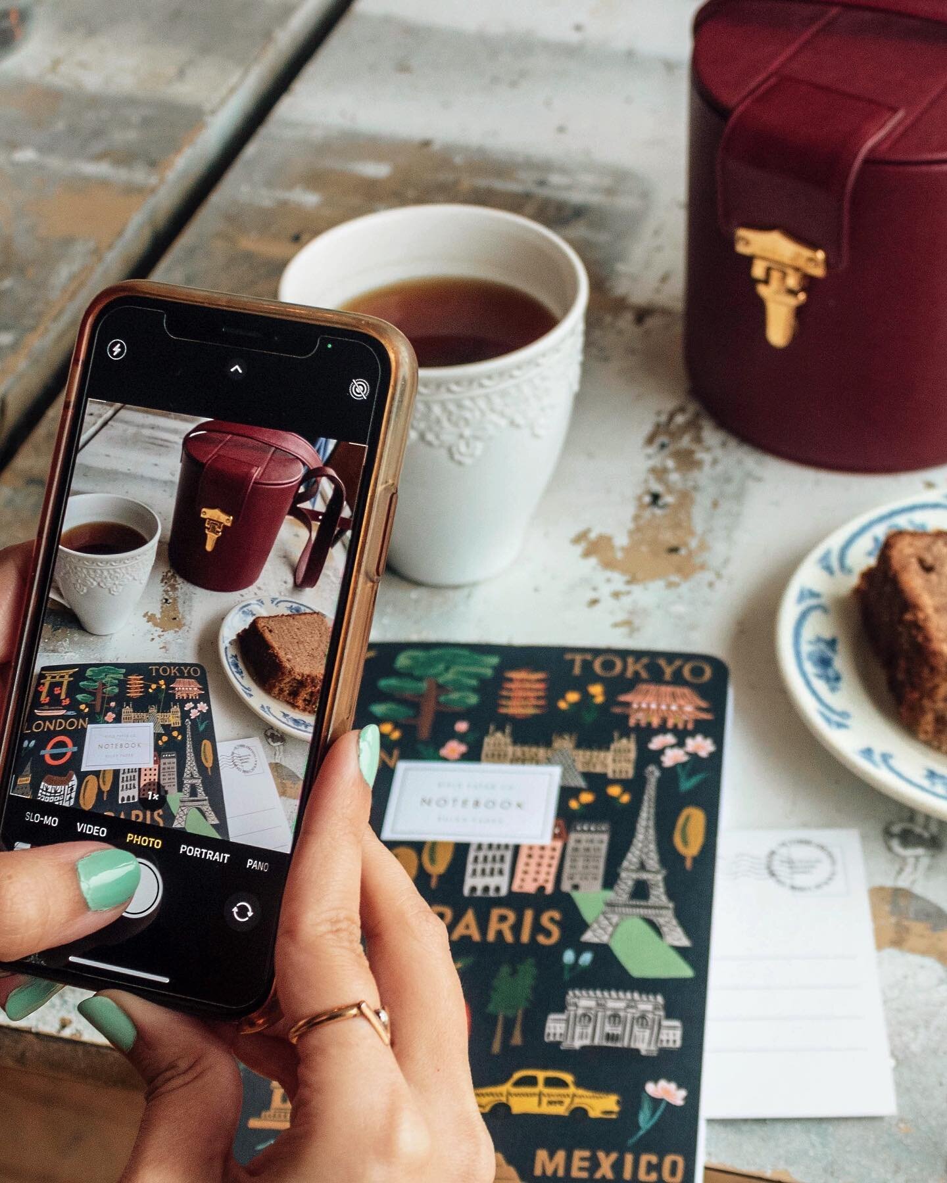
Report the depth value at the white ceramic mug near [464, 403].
I'd estimate 50.3cm.
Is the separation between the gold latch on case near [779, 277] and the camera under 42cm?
No
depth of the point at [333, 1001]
39.1cm, roughly.
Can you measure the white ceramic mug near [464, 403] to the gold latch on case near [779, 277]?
~10.5cm
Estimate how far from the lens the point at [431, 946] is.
The camera is 41.9cm from the point at [431, 946].
